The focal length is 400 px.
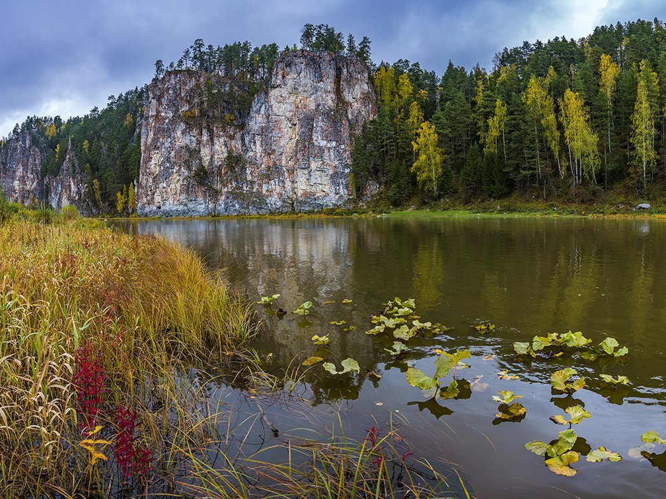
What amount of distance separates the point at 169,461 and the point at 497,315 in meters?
6.92

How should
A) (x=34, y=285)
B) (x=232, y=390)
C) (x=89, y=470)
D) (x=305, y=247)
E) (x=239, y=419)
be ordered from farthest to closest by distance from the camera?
(x=305, y=247), (x=34, y=285), (x=232, y=390), (x=239, y=419), (x=89, y=470)

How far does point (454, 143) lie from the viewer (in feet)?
226

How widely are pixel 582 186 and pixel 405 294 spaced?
52971 millimetres

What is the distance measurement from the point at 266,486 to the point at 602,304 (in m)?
8.71

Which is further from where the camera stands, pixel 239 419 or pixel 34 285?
pixel 34 285

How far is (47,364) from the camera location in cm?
346

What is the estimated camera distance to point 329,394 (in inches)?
197

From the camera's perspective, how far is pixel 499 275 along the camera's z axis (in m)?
12.5

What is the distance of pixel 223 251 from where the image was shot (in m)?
21.4

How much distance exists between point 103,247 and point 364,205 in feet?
224

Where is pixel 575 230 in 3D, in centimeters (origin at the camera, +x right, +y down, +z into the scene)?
(1668, -134, 2764)

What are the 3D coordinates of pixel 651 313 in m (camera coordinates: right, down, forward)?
(6.44, 1.29, 8.15)

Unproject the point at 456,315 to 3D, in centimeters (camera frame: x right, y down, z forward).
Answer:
(259, 140, 844)

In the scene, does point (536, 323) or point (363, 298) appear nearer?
point (536, 323)

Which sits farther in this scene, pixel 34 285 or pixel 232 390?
pixel 34 285

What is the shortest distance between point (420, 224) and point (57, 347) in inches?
1458

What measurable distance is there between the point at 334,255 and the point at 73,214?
24798 mm

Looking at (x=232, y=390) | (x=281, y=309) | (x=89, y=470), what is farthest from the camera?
(x=281, y=309)

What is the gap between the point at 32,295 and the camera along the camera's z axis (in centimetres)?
586

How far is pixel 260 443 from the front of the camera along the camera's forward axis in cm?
385

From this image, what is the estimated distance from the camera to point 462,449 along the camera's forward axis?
3.78m

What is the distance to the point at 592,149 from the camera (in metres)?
50.1
